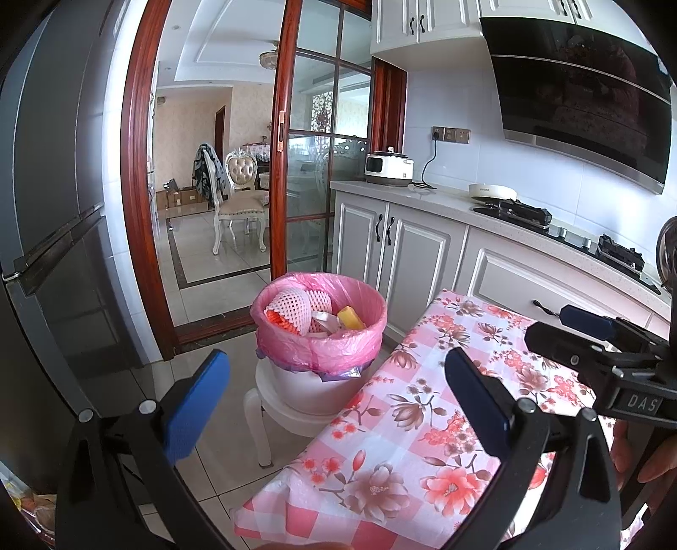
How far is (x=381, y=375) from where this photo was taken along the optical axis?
406 millimetres

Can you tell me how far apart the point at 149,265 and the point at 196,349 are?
1.686 ft

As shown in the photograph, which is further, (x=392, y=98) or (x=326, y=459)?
(x=392, y=98)

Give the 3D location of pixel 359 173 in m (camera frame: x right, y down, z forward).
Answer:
(0.144, -0.689, 1.618)

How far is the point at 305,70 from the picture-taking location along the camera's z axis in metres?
1.088

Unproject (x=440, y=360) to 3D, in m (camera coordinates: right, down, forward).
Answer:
(0.188, 0.150, 0.439)

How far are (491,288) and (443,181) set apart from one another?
0.864 meters

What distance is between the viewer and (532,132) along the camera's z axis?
80.0 cm

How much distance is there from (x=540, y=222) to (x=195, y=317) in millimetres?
1861

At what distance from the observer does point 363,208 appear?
1203 millimetres

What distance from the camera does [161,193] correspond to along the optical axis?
410.5 centimetres

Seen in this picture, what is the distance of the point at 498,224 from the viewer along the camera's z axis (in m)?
0.698

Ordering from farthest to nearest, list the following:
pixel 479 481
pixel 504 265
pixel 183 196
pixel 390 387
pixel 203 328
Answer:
pixel 183 196 > pixel 203 328 > pixel 504 265 > pixel 390 387 > pixel 479 481

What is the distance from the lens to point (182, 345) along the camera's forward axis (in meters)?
1.227

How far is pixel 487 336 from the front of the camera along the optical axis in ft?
1.643

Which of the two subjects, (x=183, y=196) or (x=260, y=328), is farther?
(x=183, y=196)

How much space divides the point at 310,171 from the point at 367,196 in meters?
0.452

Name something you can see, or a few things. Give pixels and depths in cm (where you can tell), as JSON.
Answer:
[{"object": "white stool", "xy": [275, 411], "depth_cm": 48.6}, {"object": "stove", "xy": [547, 226], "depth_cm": 73.5}, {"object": "pink bag liner", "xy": [324, 339], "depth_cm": 37.0}, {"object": "open sliding door", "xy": [308, 169], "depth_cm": 138.6}, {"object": "dark fridge", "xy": [55, 191]}, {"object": "pink floral cloth", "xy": [423, 415], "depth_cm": 33.1}]
